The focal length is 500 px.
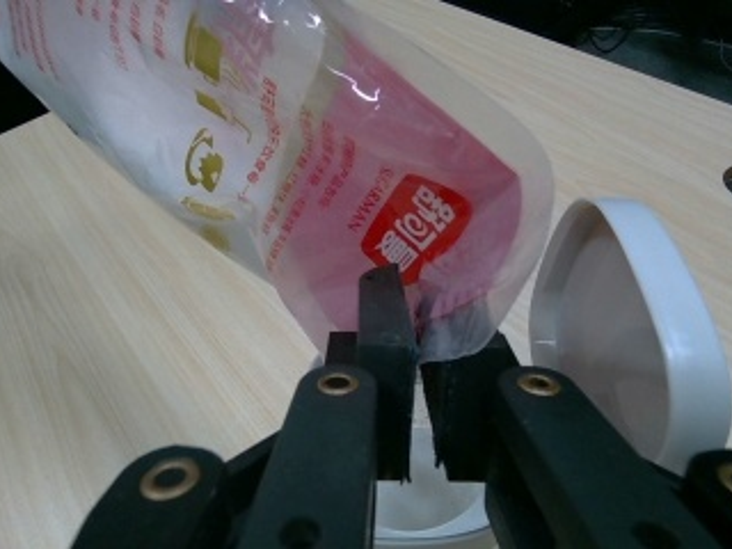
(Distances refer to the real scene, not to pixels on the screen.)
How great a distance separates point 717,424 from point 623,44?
1877mm

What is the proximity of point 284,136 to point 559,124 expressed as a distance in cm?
37.0

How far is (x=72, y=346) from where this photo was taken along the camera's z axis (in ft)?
1.07

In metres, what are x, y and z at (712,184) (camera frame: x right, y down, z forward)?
(0.256, -0.067, 0.364)

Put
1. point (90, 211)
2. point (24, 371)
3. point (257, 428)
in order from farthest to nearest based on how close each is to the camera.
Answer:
point (90, 211)
point (24, 371)
point (257, 428)

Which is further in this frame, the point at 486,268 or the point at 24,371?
the point at 24,371

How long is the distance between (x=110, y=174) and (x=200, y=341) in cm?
21.5

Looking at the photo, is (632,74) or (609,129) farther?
(632,74)

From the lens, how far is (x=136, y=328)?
0.33m

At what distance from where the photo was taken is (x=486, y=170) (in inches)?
3.80

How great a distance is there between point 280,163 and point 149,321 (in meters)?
0.25

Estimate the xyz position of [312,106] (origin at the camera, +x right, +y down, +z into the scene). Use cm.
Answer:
(-1.2, -3.7, 11.0)

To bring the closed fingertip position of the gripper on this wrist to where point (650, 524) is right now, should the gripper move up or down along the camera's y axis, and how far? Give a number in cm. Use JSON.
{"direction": "down", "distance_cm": 1.8}

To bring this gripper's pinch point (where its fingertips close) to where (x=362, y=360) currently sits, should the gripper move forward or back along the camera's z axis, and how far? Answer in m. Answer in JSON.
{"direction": "back", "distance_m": 0.035}

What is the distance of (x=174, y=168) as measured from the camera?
5.42 inches

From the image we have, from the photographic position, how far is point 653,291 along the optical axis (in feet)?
0.33

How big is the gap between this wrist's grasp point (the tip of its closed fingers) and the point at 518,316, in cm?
21.6

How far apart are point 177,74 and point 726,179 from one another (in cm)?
40.7

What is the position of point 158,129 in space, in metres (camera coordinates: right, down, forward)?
(-0.057, -0.040, 0.137)

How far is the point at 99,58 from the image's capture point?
13.3 cm

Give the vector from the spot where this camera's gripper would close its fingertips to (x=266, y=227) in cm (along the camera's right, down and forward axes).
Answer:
(-3.5, -1.9, 1.9)

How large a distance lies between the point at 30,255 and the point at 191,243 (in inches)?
5.09

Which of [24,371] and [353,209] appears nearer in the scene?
[353,209]

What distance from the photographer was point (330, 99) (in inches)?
4.24

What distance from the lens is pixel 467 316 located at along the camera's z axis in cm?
9.0

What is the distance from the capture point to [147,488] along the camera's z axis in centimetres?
5.5

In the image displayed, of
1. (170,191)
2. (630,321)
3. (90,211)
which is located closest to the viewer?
(630,321)
